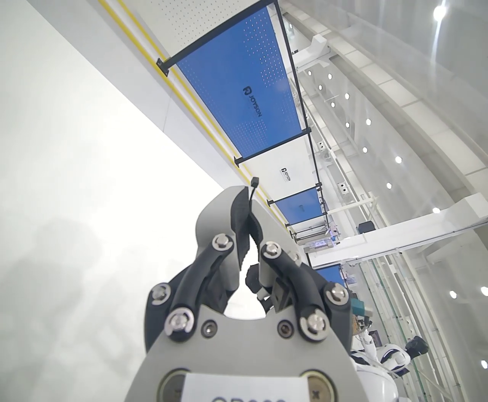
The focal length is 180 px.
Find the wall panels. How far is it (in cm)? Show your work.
Location: (244, 83)
Endpoints: (218, 34), (287, 139)
Size in the image = sqrt((287 - 218)^2 + (139 - 34)^2) = 126 px
Real size: about 134.7 cm
Depth = focal length * real size / size in the image = 180 * 134.7 / 126 = 192.4 cm
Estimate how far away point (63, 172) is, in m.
0.18
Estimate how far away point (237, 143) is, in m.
2.46
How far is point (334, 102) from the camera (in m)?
6.06
